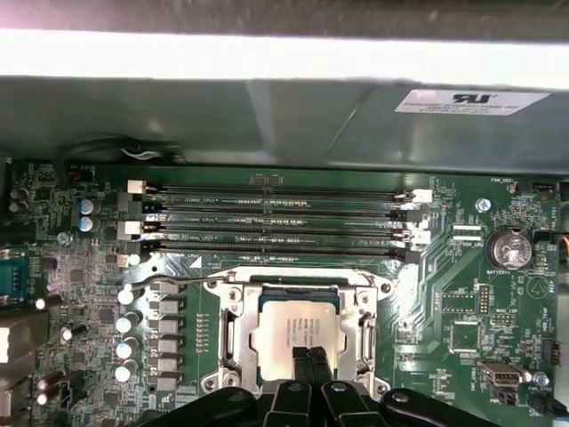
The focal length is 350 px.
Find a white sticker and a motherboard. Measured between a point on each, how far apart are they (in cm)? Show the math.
White sticker: pixel (433, 101), depth ≈ 8.4 cm
Motherboard: pixel (164, 285), depth ≈ 18.5 cm
Gap across the image ≈ 11.6 cm
Depth gap = 18.5 − 8.4 = 10.1 cm
Straight-line distance = √(gap across the image² + depth gap²) = √(11.6² + 10.1²) = 15.4 cm
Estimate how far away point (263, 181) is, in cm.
18.9
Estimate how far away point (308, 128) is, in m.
0.118
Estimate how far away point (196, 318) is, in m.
0.191
